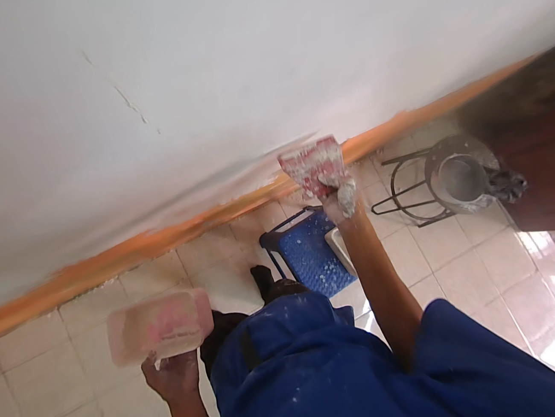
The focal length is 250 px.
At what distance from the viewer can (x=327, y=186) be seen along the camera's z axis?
45.5 cm

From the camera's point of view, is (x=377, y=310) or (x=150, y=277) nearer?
(x=377, y=310)

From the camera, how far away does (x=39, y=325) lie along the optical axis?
1.110 metres

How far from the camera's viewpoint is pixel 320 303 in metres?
0.509

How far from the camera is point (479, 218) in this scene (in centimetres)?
142.0

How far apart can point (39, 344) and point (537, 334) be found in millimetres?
2580

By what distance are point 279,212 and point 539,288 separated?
1.564 metres

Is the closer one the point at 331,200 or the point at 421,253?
the point at 331,200

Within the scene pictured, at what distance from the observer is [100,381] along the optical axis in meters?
1.169

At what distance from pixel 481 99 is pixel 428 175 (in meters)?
0.612

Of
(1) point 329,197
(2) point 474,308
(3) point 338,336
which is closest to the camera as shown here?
(3) point 338,336

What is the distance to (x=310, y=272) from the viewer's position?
0.873 meters

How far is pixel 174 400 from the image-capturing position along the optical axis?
44.4 centimetres

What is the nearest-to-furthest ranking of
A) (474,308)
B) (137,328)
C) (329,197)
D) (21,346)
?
(329,197) < (137,328) < (21,346) < (474,308)

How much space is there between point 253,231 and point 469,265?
4.121ft

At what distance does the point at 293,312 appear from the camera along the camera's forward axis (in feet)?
1.578

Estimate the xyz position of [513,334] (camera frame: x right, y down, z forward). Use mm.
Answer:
(1340, 716, 1413)

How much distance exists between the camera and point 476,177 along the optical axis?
90.3 centimetres

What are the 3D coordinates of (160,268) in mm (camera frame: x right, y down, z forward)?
(-585, 299, 1242)

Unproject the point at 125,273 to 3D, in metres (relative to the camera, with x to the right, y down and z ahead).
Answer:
(-0.731, 0.312, 1.199)

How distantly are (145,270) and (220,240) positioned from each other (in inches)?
15.52

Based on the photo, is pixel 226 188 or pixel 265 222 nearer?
pixel 226 188

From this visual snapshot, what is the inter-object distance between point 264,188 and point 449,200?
2.258 ft
